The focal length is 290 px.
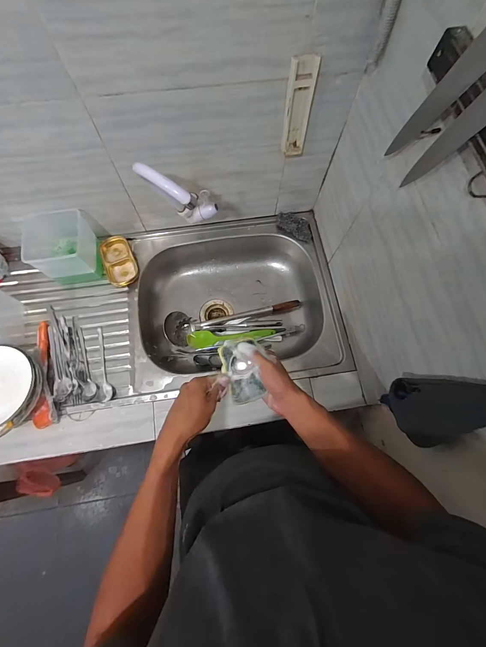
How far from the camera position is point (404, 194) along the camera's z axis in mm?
472

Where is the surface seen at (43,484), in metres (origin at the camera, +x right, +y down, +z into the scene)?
(-0.634, 0.508, 0.945)

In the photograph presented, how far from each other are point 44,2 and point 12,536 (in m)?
1.823

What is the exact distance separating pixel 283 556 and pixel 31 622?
1.611 m

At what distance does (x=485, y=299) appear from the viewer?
0.362m

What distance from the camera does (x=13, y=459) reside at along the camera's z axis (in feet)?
2.245

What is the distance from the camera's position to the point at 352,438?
1.539 ft

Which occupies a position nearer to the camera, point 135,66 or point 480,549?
point 480,549

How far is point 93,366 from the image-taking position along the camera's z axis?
2.450 feet

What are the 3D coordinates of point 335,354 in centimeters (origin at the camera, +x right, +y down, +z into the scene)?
(24.3, 7.8, 78.1)

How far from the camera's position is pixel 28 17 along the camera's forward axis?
37.8 cm

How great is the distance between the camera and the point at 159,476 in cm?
41.3

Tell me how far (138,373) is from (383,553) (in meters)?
0.616

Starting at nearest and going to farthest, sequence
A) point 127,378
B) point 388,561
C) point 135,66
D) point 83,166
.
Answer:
point 388,561 < point 135,66 < point 83,166 < point 127,378

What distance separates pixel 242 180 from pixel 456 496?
764 millimetres

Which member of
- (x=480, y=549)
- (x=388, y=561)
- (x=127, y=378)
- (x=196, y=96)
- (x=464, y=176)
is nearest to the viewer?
(x=480, y=549)

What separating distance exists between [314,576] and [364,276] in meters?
0.534

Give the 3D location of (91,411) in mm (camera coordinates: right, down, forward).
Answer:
(-368, 211, 714)

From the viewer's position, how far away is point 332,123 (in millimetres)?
601

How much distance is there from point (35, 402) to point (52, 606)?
114.4cm

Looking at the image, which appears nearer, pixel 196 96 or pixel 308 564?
pixel 308 564

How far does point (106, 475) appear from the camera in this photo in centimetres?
137.0

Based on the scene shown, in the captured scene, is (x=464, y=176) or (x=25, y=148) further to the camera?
(x=25, y=148)
